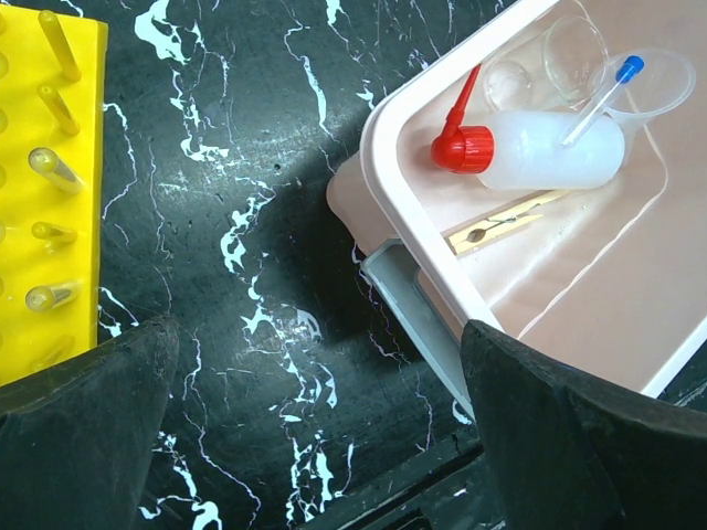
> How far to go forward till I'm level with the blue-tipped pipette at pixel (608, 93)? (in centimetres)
Around 23.8 centimetres.
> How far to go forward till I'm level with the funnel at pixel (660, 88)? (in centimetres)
Around 24.8 centimetres.
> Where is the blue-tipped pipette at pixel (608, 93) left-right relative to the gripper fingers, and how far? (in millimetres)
Right 209 millimetres.
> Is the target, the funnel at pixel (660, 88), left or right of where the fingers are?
Right.
